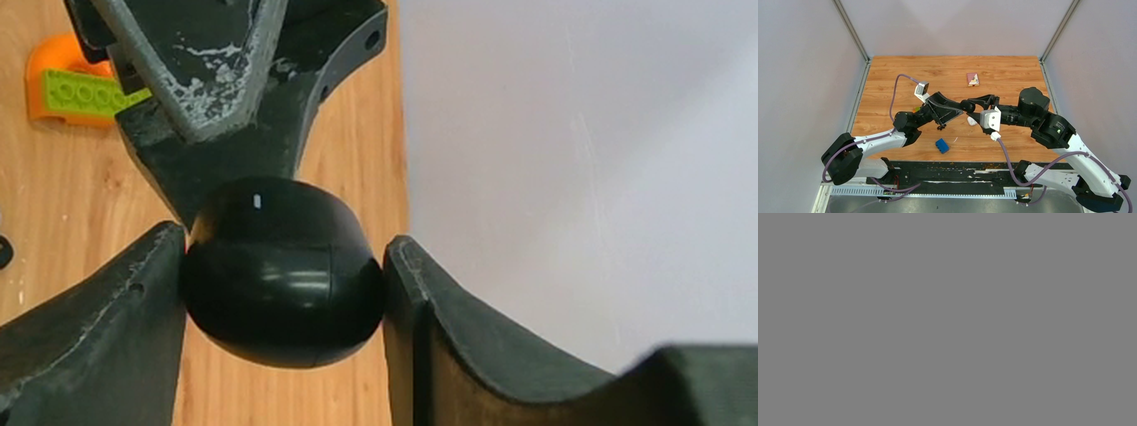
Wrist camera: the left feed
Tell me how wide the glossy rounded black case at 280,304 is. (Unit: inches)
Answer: 1.5in
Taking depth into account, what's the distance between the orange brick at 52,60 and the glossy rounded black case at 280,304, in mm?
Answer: They're about 487mm apart.
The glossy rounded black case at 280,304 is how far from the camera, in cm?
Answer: Somewhere near 12.4cm.
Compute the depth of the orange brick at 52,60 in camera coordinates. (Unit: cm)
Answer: I'd say 55.7cm.
